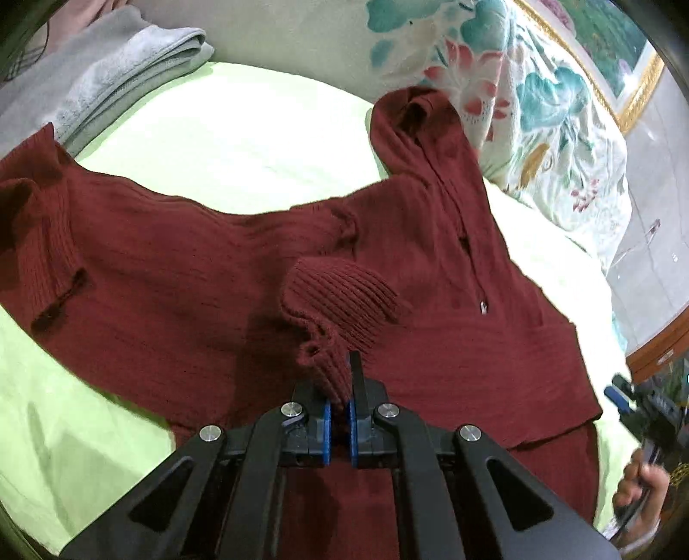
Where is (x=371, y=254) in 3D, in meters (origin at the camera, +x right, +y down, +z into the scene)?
(0.022, -0.023, 0.180)

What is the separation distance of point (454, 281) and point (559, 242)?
50.9 centimetres

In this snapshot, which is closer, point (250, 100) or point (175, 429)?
point (175, 429)

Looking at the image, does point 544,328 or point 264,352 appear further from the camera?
point 544,328

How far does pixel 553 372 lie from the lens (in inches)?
8.69

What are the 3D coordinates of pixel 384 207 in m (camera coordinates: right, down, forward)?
(0.034, -0.062, 0.195)

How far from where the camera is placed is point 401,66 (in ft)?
0.95

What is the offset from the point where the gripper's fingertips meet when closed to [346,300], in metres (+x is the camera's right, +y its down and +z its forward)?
(0.004, -0.028, 0.013)

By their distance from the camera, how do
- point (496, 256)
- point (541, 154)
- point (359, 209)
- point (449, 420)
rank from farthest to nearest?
point (541, 154) → point (496, 256) → point (359, 209) → point (449, 420)

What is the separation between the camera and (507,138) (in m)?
0.35

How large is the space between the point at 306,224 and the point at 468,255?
0.613 ft

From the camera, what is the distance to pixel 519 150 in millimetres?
378

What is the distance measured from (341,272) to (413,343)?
0.07 m

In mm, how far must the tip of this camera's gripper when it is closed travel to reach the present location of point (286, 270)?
52

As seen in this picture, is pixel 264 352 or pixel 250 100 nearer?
pixel 264 352

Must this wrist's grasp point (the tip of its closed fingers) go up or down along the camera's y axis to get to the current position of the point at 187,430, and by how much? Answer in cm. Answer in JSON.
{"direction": "down", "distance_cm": 2.8}

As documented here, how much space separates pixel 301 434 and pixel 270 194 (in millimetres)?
182

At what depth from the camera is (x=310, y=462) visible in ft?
0.21

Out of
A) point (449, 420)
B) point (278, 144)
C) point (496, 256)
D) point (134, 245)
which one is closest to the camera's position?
point (134, 245)

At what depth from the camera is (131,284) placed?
0.10 m

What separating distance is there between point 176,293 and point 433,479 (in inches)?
5.01

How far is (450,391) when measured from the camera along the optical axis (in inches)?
6.16

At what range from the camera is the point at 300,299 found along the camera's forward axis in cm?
13.1

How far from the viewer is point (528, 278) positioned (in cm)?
31.0

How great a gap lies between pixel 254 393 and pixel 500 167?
534 millimetres

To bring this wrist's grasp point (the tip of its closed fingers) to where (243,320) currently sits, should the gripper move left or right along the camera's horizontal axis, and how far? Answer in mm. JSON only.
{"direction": "left", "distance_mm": 45}

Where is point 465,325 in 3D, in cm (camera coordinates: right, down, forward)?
(9.9, 2.9, 19.0)
